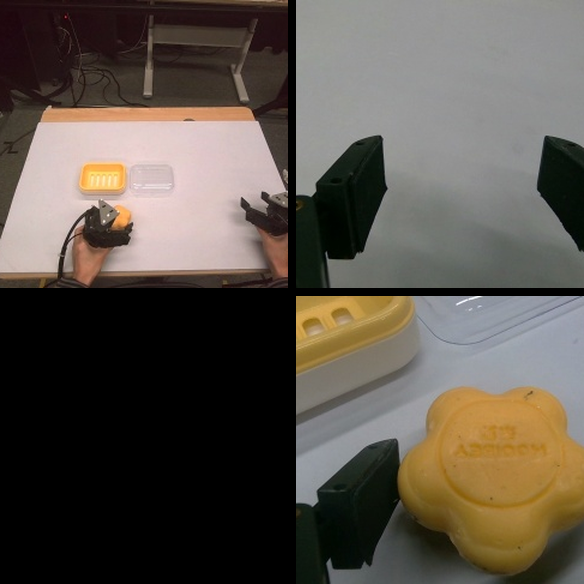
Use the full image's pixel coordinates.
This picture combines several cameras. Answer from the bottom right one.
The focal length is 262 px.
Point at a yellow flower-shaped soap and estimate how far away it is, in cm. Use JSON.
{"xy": [500, 478], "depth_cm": 7.3}
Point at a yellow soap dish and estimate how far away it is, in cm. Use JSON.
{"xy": [306, 349], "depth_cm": 10.2}
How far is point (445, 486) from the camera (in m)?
0.074
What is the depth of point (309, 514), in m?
0.060
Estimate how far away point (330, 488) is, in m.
0.063
